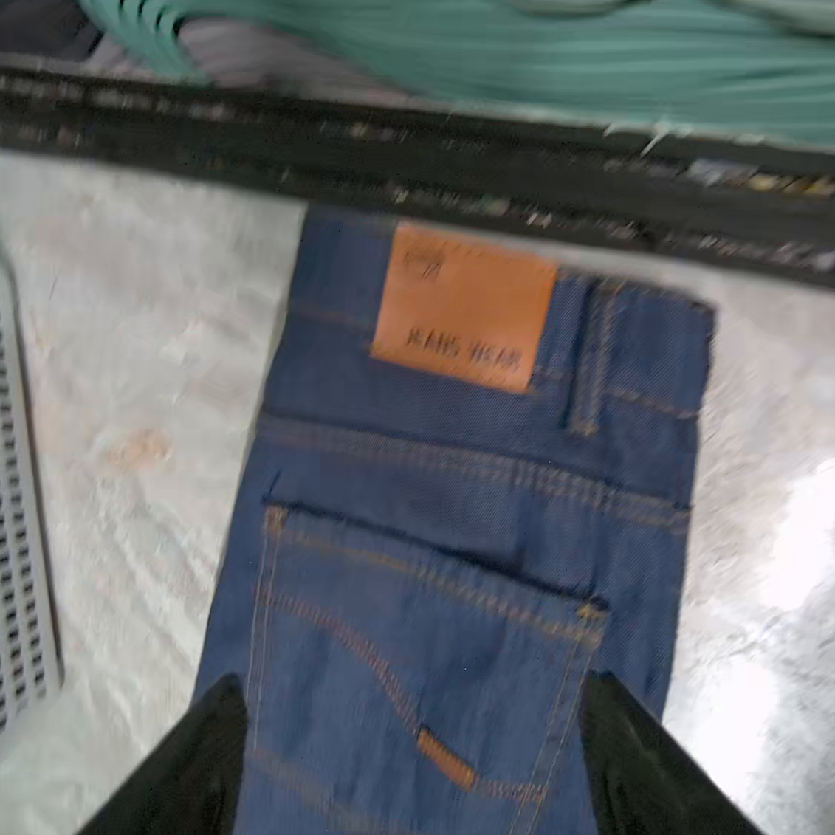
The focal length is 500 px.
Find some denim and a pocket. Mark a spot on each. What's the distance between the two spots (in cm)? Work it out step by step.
Denim: at (458, 554), depth ≈ 24.3 cm
Pocket: at (418, 664), depth ≈ 24.9 cm
Difference across the image ≈ 5.7 cm
Depth difference = 24.9 − 24.3 = 0.6 cm
Distance = √(difference across the image² + depth difference²) = √(5.7² + 0.6²) = 5.7 cm
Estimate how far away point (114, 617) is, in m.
0.308
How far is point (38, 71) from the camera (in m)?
0.320
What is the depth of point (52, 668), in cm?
31.9
